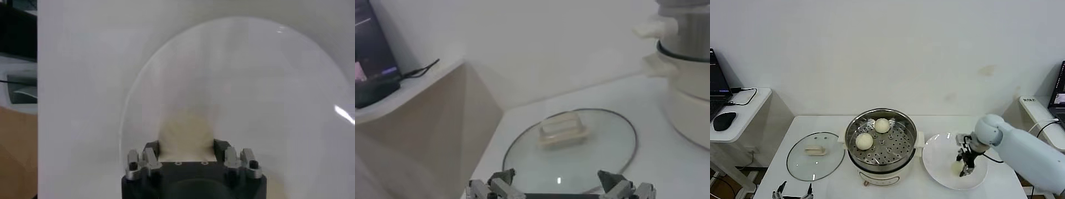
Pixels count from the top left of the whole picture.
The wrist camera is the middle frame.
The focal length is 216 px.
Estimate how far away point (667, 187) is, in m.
0.303
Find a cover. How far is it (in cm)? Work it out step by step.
Position in the image: (571, 150)
Opposite edges: (506, 151), (636, 151)
Size in the image = 636 - 506 = 130 px
Actual size ≈ 28.2 cm
Distance from the camera = focal length · actual size / size in the image = 216 · 28.2 / 130 = 46.9 cm
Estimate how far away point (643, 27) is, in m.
0.304
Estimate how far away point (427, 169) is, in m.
0.908
